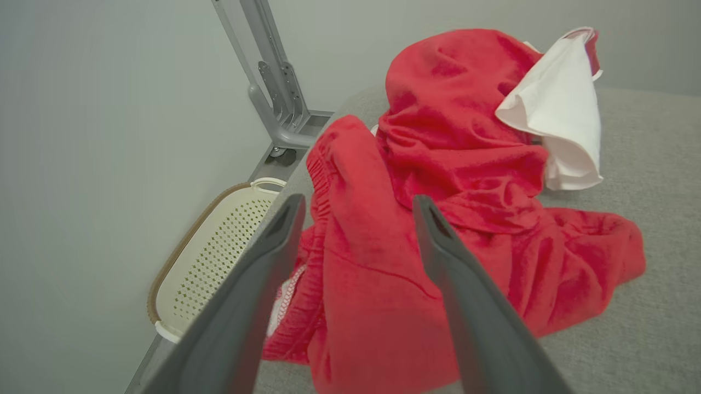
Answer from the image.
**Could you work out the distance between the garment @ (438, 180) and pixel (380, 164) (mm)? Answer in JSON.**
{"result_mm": 38}

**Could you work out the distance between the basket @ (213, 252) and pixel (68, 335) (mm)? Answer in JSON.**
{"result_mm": 238}

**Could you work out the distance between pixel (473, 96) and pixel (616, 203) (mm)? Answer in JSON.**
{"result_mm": 129}

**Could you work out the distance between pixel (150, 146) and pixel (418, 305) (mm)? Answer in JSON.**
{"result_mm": 498}

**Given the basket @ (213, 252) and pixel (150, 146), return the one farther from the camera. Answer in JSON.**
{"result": "basket @ (213, 252)"}

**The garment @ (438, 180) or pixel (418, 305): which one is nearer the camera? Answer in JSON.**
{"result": "pixel (418, 305)"}

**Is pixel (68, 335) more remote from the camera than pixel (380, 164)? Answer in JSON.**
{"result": true}

